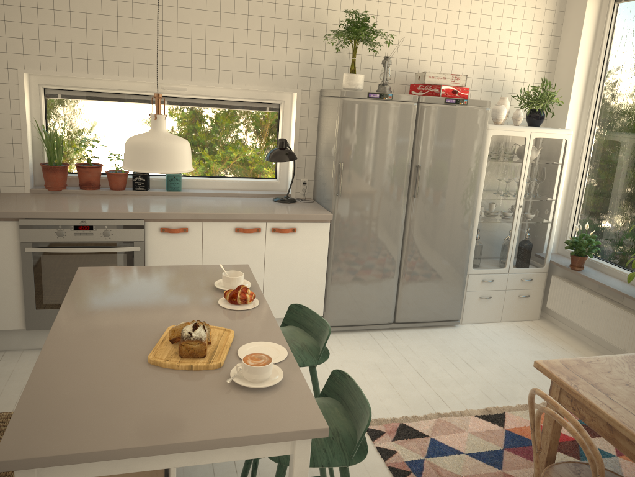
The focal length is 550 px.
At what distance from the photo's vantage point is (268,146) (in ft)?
14.1

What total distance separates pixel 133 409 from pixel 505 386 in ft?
8.87

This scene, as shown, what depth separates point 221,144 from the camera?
4.20 m

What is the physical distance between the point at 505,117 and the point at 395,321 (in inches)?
69.5

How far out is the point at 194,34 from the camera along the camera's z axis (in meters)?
3.79

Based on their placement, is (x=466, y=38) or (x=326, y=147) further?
(x=466, y=38)

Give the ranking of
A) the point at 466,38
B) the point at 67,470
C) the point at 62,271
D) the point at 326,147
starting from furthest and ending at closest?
the point at 466,38 → the point at 326,147 → the point at 62,271 → the point at 67,470

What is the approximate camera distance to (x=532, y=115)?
14.1 ft

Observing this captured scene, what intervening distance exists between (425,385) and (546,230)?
1.83 metres

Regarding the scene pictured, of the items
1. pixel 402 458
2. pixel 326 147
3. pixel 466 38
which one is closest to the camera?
pixel 402 458

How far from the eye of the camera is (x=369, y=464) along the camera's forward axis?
8.73 ft

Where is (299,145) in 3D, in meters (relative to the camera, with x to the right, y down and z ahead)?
(-0.13, -0.68, 4.19)

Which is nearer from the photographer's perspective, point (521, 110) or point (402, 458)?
point (402, 458)

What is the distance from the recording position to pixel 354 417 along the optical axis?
1854mm

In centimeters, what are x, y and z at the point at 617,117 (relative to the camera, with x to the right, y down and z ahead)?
(230, -89, 420)

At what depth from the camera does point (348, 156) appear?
377cm

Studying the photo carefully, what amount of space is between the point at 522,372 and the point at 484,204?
127 cm

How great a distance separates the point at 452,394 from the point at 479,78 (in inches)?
99.7

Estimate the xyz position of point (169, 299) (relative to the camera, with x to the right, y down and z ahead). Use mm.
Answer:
(-603, 266, 2243)

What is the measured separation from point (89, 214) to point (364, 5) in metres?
2.44

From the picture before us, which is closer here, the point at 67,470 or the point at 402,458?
the point at 67,470

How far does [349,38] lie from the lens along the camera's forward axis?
12.2ft

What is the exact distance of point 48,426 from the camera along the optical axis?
1.37 meters
